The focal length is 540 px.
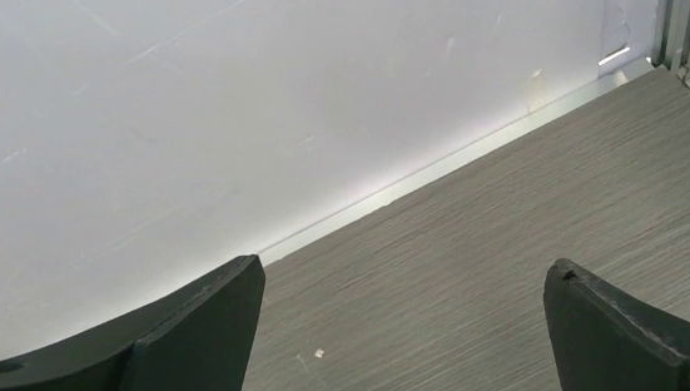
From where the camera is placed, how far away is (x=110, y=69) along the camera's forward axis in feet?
1.204

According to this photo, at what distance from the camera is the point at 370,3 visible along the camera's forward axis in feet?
1.233

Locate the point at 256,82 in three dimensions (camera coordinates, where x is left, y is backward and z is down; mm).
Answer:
(63, -404, -82)

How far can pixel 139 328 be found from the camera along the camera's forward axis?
3.82 inches

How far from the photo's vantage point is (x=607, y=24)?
0.452m

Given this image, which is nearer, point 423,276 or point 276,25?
point 276,25

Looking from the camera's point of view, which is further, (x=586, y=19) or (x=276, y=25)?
(x=586, y=19)

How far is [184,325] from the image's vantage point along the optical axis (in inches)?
4.08

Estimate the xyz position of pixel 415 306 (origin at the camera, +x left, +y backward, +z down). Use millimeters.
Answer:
(-61, -455, 94)

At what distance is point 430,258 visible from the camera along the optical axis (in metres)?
0.471

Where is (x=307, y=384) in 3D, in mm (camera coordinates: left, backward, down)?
(30, -462, 160)

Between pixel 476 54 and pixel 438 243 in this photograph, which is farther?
pixel 438 243

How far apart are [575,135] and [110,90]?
37.3 cm

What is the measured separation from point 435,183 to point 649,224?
0.189 meters

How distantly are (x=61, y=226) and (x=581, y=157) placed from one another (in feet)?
1.445

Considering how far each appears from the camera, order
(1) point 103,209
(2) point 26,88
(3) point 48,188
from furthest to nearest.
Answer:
(1) point 103,209
(3) point 48,188
(2) point 26,88

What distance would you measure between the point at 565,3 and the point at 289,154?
25.9 cm

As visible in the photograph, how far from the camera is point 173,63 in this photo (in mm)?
375

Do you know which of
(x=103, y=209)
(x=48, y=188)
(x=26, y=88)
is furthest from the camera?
(x=103, y=209)

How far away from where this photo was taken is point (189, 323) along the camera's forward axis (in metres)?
0.106

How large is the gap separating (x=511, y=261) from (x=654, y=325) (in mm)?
363

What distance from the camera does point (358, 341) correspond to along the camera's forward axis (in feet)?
1.515

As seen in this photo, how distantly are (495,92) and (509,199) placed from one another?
9.8cm
